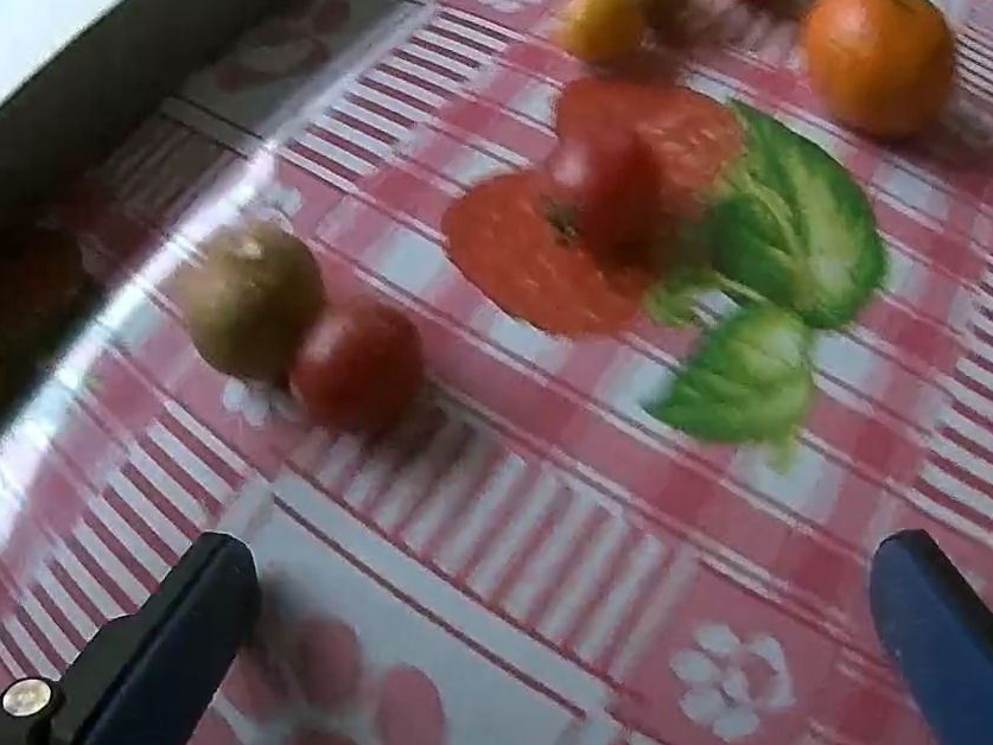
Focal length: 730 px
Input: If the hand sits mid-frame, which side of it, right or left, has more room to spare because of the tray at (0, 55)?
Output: right
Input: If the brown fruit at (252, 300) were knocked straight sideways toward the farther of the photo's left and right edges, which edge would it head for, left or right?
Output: right
